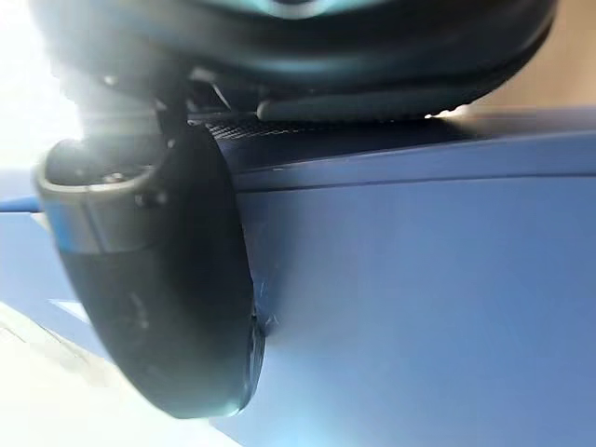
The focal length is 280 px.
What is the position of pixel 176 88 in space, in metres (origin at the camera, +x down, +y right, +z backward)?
(-0.022, -0.020, -0.045)

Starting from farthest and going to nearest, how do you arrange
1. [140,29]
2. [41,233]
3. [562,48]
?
[562,48], [41,233], [140,29]

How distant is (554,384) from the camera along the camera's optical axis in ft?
0.243

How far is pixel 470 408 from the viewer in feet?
0.275

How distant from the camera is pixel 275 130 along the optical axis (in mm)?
75

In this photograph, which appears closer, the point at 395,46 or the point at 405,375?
the point at 395,46

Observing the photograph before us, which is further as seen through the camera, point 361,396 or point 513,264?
point 361,396

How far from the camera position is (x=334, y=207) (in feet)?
0.212

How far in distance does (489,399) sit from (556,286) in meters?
0.042

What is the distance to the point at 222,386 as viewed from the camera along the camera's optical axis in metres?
0.063

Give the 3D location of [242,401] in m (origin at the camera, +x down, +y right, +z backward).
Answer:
(0.043, -0.015, -0.069)

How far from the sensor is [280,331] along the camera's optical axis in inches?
3.46

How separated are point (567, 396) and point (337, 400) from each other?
0.219ft

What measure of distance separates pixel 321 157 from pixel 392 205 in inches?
0.74

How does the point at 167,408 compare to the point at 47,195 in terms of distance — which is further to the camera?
the point at 167,408

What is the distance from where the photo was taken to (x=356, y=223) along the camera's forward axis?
66 mm

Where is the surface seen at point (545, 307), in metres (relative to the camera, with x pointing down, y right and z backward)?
(0.019, 0.056, -0.064)

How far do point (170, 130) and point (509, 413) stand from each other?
0.377 ft

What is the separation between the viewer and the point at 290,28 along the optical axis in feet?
0.132

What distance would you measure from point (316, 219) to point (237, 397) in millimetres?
47

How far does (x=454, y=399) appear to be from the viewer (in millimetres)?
83

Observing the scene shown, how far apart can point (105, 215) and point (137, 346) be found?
2.8 cm

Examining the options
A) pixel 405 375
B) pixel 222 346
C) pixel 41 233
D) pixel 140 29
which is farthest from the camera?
pixel 41 233
